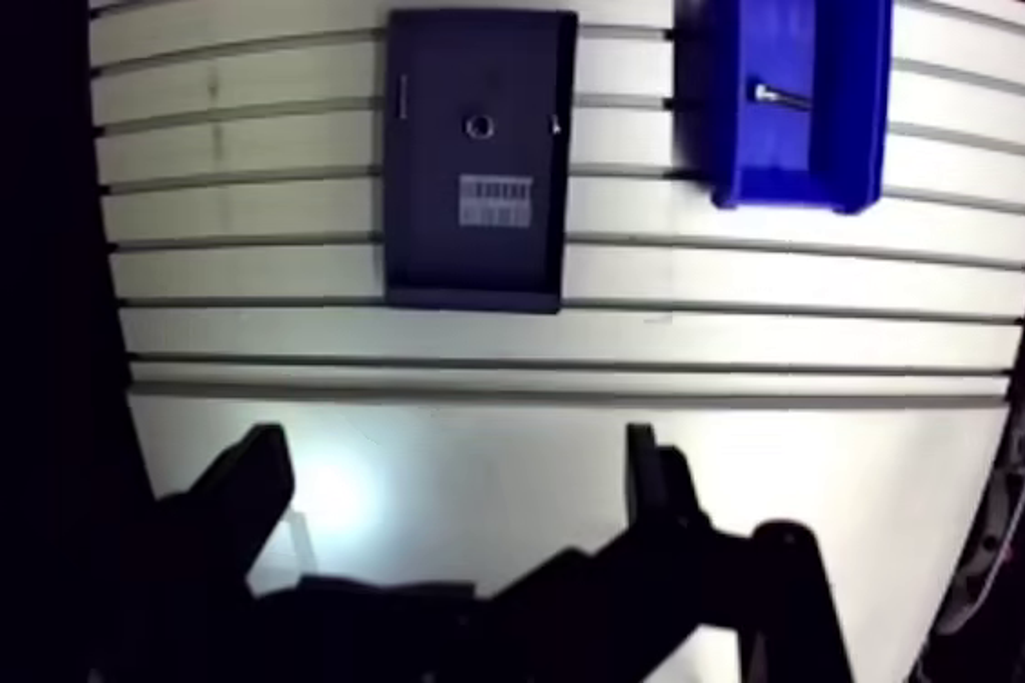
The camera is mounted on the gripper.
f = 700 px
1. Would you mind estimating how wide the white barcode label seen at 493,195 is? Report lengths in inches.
1.4in
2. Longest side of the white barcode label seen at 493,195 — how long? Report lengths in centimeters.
5.0cm
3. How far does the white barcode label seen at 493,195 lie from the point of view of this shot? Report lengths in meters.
0.476m
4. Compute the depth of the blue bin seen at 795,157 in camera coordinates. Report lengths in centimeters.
46.8cm
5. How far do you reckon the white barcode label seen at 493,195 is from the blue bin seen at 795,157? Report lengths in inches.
8.5in
